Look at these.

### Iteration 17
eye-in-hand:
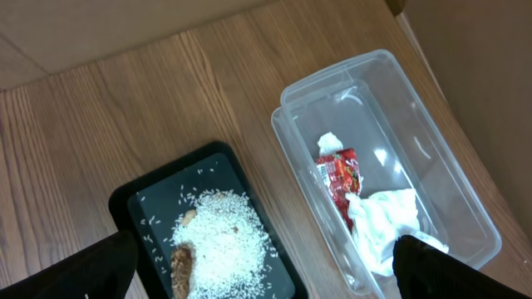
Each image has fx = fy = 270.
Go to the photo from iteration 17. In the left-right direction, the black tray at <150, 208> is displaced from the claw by 6.9 in left.

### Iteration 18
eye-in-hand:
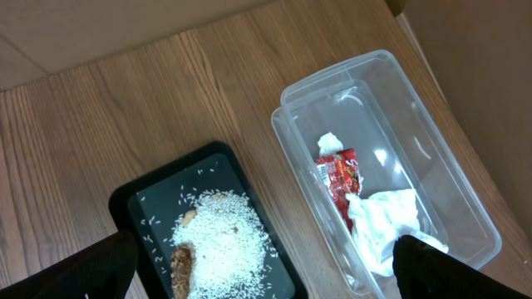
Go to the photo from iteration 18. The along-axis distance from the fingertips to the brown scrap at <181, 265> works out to 7.5 in.
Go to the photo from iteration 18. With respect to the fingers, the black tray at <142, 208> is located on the left.
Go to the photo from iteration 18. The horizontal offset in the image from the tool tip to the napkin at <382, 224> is 6.8 in right.
